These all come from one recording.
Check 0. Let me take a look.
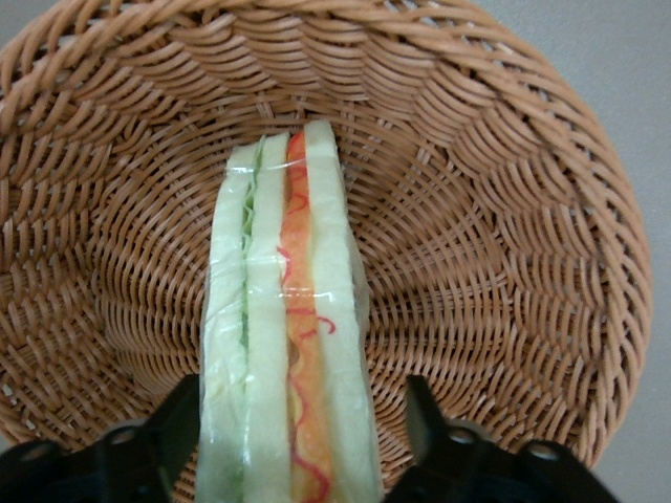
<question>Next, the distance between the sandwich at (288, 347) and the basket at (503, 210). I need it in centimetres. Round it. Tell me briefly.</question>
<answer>About 11 cm apart.</answer>
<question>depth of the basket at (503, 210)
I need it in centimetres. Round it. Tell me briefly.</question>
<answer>Approximately 18 cm.</answer>
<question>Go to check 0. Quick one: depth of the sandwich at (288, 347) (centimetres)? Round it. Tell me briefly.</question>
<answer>Looks like 12 cm.</answer>
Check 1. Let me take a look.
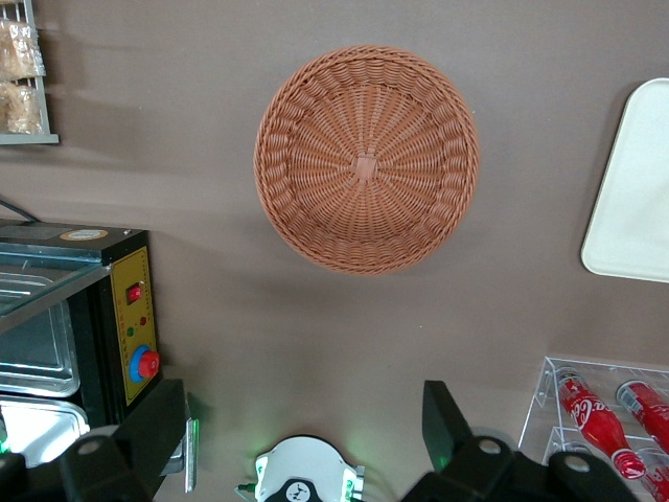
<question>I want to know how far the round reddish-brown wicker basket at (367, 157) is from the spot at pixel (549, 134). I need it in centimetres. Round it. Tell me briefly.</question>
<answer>It's about 25 cm.</answer>
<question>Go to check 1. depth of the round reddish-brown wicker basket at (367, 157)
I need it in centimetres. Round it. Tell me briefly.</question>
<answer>57 cm or so.</answer>
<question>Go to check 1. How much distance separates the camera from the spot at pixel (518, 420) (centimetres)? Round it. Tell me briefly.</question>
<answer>It's roughly 68 cm from the lens.</answer>
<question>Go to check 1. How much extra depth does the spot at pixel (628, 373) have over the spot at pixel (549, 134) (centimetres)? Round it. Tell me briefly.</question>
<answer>I'd say 9 cm.</answer>
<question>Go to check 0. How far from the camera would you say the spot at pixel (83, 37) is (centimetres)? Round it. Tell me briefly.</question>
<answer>Roughly 13 cm from the viewpoint.</answer>
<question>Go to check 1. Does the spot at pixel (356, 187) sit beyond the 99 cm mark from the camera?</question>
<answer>no</answer>
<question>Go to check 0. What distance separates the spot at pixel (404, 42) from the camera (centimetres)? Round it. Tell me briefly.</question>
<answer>That's 13 cm.</answer>
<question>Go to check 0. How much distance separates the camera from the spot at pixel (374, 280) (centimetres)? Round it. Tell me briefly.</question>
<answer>About 20 cm from the camera.</answer>
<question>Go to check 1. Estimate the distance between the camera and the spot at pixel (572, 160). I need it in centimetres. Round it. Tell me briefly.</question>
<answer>The depth is 55 cm.</answer>
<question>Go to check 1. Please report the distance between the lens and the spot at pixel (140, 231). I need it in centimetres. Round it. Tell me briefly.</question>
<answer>Maybe 62 cm.</answer>
